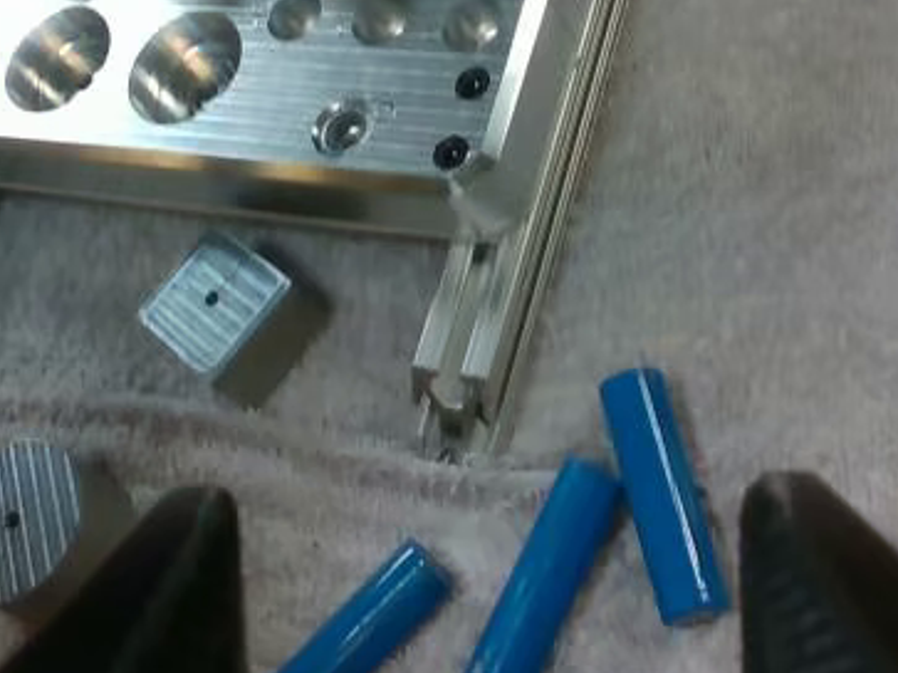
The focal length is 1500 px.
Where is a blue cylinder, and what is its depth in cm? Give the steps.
Position in the image: (570, 533)
Endpoints: (514, 568), (574, 598)
Size in the image = √((574 - 514)² + (598 - 568)²) = 67 px
Actual size ≈ 1.7 cm
Depth = focal length · actual size / size in the image = 1500 · 1.7 / 67 = 38.1 cm
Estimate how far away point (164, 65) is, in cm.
48.1
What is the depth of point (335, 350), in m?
0.468
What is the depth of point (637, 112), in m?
0.465
